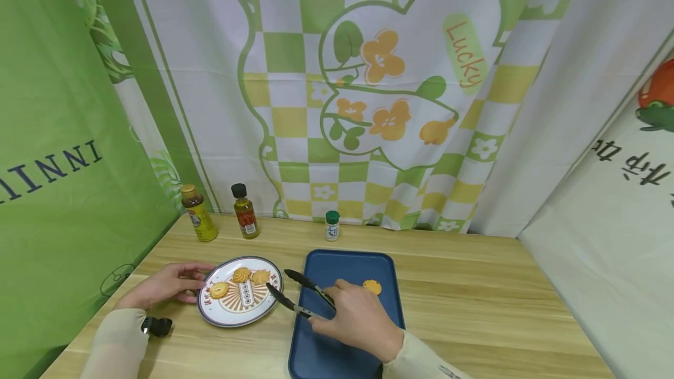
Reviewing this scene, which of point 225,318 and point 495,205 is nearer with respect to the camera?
point 225,318

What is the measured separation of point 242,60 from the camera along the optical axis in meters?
0.463

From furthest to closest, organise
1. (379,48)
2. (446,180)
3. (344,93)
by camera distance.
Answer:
1. (446,180)
2. (344,93)
3. (379,48)

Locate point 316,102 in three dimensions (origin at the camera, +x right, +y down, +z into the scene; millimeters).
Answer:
(-33, -196, 515)

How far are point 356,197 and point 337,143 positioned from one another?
194 millimetres

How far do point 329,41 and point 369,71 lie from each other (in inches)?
3.48

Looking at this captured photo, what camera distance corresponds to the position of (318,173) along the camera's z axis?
626 mm

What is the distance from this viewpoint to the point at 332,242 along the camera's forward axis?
70.1 centimetres

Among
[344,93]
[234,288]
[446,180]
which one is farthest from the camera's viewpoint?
[446,180]

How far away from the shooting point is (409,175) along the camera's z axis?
0.607 meters

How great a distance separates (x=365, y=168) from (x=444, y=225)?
316mm

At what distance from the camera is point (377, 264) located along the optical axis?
637 millimetres

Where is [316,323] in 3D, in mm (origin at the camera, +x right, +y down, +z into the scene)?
(-28, 254, 435)

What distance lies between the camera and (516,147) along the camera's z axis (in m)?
0.563

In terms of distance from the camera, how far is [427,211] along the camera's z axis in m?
0.753

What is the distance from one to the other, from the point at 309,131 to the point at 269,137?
0.093 meters

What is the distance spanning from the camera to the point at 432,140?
53.0cm

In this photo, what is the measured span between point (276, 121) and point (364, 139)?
0.195 meters

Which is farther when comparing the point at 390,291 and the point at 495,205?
the point at 495,205

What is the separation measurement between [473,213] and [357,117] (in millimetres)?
449

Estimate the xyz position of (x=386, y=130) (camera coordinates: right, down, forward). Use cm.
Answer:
(11.5, -14.1, 55.0)

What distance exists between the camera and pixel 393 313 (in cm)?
53.8

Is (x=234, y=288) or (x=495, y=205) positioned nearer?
(x=234, y=288)
